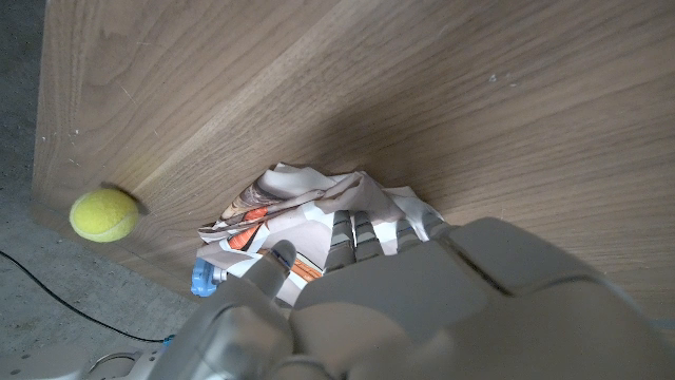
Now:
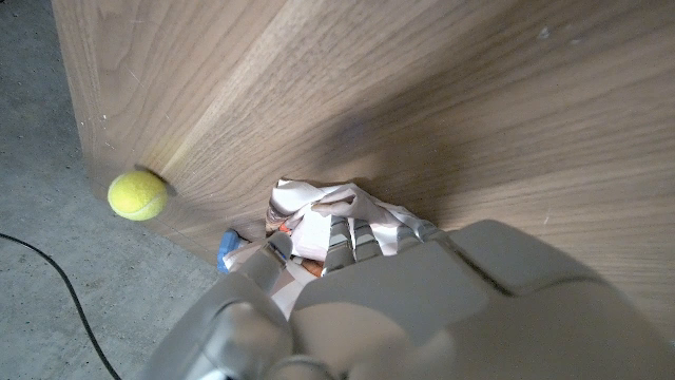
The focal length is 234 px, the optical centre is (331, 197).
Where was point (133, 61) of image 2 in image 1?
[129, 79]
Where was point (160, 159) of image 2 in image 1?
[136, 176]
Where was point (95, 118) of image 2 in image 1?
[64, 133]
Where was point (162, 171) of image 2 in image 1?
[136, 189]
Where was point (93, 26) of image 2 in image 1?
[89, 44]
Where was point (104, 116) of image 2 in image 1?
[77, 131]
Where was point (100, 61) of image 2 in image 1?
[89, 77]
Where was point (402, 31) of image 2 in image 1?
[392, 69]
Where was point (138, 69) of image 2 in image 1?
[133, 86]
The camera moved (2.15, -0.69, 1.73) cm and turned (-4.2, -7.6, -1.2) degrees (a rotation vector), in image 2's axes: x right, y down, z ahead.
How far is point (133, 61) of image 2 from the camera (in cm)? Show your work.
Match in image 1: (129, 79)
Lens distortion: small, but non-square pixels can throw off triangulation
Estimated depth ≈ 19.0 cm
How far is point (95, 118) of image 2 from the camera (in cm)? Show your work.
Match in image 1: (64, 133)
Lens distortion: small, but non-square pixels can throw off triangulation
Estimated depth ≈ 30.2 cm
